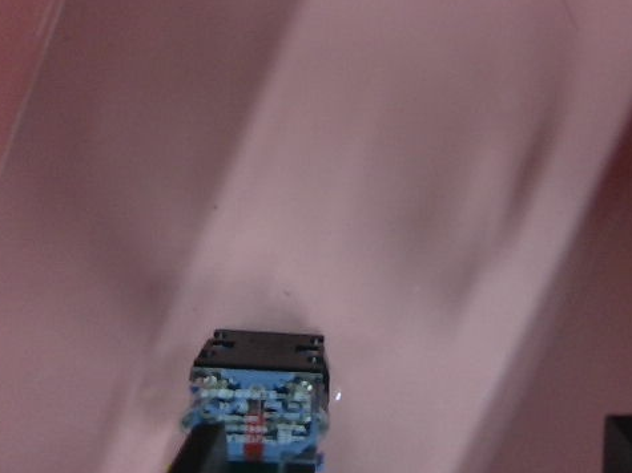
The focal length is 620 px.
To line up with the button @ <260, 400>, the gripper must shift left.
